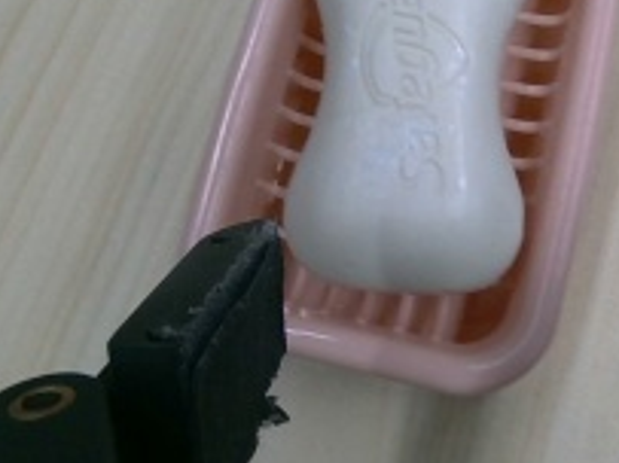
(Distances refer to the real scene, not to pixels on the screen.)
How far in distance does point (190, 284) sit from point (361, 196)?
0.181 ft

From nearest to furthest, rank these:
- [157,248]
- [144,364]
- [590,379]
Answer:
[144,364], [590,379], [157,248]

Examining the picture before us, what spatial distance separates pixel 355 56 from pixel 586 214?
76mm

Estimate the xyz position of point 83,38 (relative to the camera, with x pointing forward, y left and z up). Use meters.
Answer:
(0.207, 0.064, 0.057)

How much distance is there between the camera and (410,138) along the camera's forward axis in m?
0.13

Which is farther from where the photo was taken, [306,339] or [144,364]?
[306,339]

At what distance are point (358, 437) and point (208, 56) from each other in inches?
4.48

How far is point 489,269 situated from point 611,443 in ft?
0.20

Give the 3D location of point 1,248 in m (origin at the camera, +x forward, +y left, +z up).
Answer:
(0.200, 0.083, -0.005)

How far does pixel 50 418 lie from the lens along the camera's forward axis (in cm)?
6.9

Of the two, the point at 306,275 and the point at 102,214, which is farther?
the point at 102,214

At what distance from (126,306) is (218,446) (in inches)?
4.62

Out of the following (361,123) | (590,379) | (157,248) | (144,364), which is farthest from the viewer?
(157,248)

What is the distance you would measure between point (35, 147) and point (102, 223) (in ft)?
0.10

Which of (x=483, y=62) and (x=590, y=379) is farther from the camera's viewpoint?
(x=590, y=379)

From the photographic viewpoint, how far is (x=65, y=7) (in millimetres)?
210

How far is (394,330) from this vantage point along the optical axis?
0.476ft

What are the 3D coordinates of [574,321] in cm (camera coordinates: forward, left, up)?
(16.1, -6.8, -2.3)

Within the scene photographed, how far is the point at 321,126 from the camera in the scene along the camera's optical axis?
0.452 ft

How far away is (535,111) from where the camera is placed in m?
0.15

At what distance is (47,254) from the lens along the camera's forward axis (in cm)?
19.7

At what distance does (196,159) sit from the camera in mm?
192

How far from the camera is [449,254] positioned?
12.9 centimetres
